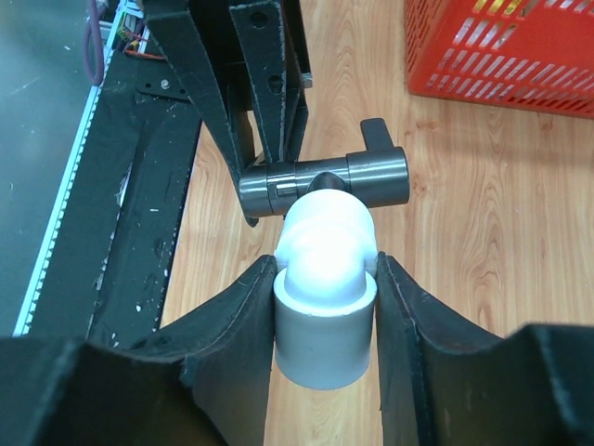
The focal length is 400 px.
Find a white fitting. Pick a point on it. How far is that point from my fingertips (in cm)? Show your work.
Where the fingertips would meet: at (308, 269), depth: about 14.9 cm
White fitting: at (327, 248), depth: about 12.6 cm
Ahead = object depth - fingertip depth = 12.6 - 14.9 = -2.3 cm
Right of the fingertips: about 0.7 cm
Down from the fingertips: about -0.9 cm
Straight-line distance = sqrt(ahead^2 + right^2 + down^2) = sqrt((-2.3)^2 + 0.7^2 + (-0.9)^2) = 2.6 cm
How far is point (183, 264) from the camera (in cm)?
42.9
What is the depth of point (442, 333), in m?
0.08
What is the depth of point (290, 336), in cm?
12.3
